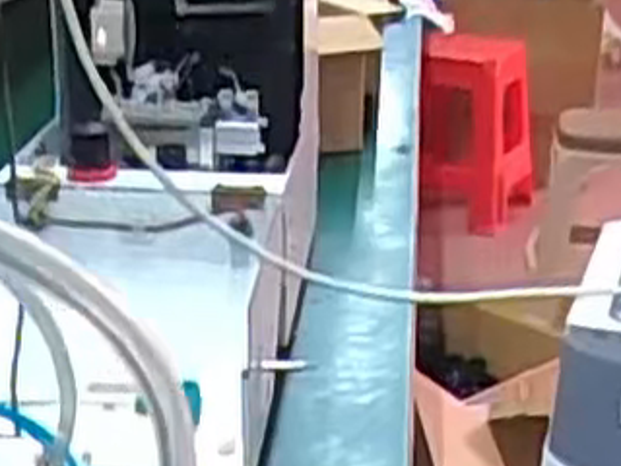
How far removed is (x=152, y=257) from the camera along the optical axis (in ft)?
3.19

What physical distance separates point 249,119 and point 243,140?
0.068 ft

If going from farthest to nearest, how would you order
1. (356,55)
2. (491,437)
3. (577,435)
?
(491,437), (356,55), (577,435)

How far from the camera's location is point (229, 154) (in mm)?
1012

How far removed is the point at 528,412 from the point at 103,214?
118.2 cm

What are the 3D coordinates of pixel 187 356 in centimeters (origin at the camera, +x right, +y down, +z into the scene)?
(-9.5, 9.5, 102.6)

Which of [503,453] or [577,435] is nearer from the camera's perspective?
[577,435]

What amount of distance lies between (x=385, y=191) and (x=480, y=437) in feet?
1.94

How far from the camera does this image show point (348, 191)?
59.25 inches

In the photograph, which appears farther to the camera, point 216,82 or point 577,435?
point 216,82

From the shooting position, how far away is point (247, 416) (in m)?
0.82

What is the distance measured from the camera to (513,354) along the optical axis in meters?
2.47

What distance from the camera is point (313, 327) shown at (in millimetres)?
1067

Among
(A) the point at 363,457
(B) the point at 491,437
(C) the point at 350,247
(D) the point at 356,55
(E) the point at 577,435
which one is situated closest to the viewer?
(E) the point at 577,435

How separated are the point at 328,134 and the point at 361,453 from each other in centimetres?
79.4

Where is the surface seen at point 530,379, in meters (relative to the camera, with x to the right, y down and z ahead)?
(0.343, 0.228, 2.062)

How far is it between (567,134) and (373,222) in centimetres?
137.4

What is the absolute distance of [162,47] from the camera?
104.2cm

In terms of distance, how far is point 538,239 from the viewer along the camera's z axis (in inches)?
114.36

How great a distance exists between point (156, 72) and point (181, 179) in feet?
0.38

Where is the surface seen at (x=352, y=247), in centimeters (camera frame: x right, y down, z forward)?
(4.4, 1.5, 139.2)

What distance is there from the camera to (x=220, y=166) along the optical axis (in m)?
1.02
